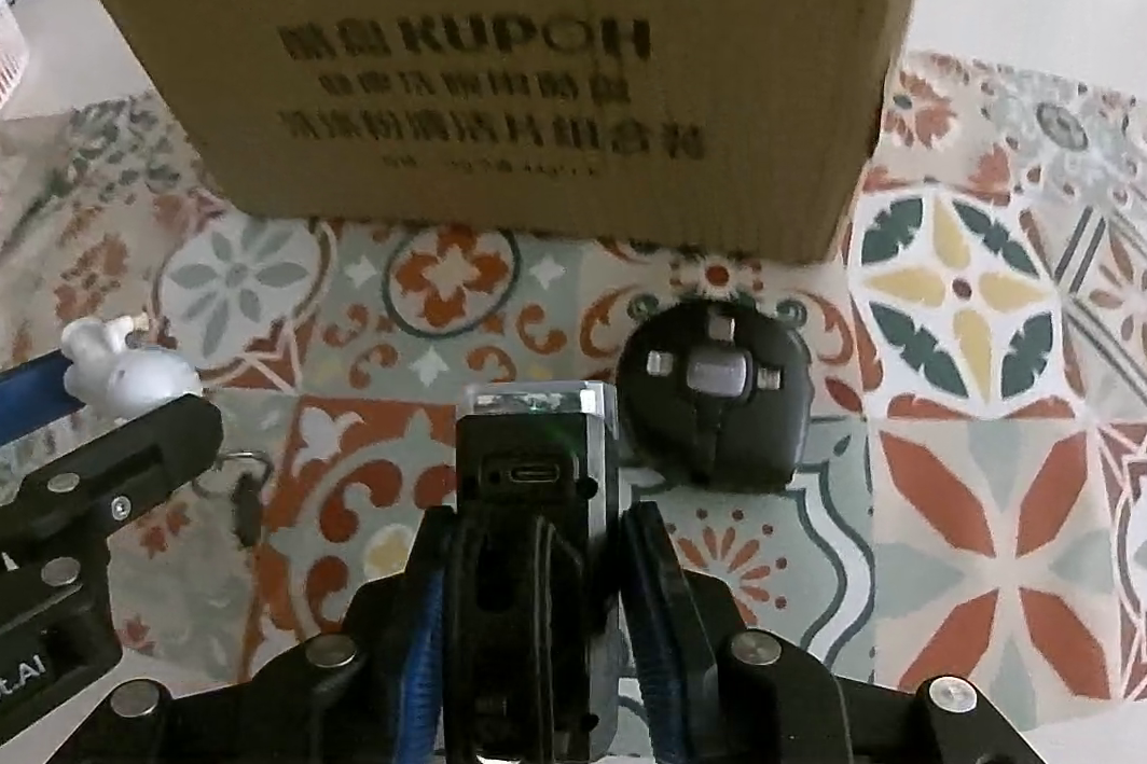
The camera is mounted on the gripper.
> Suppose a light puff of air blows the USB-C port slightly toward the camera's left. Do the USB-C port and the round black gadget end up further apart or closer together? Answer in JSON.
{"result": "further apart"}
> If the round black gadget and the USB-C port swapped places, would the round black gadget end up farther left in the picture? Answer in JSON.
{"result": "yes"}
